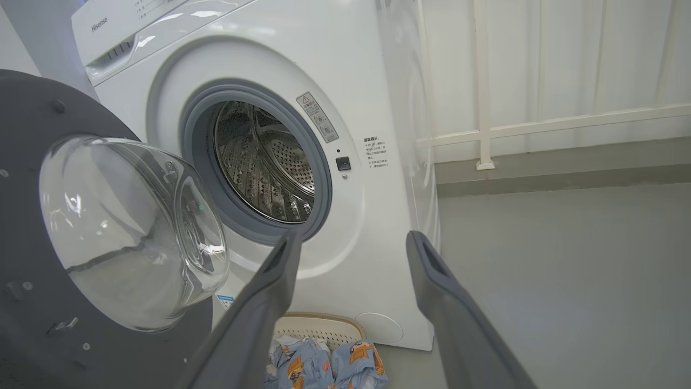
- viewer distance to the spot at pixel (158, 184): 14.3 inches
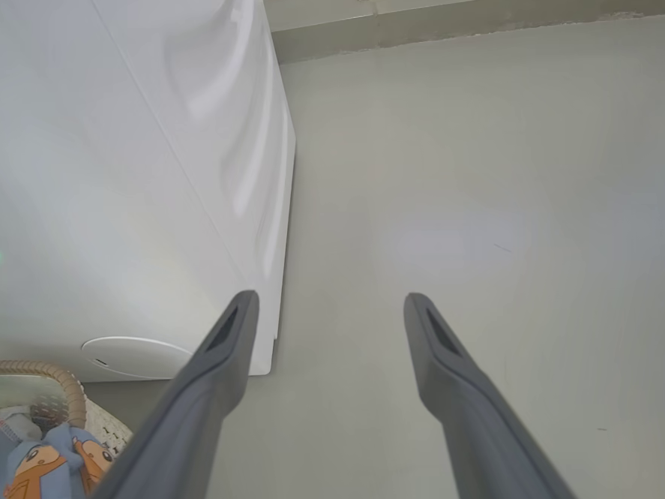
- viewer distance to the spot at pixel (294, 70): 32.7 inches
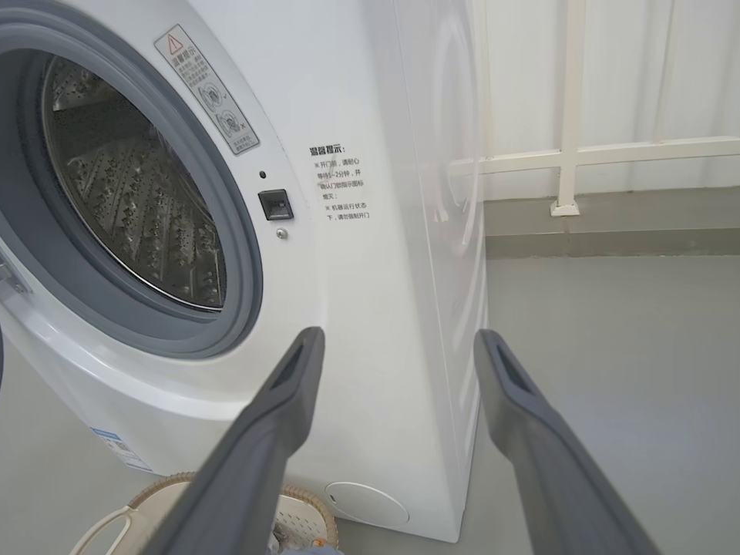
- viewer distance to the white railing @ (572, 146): 34.2 inches
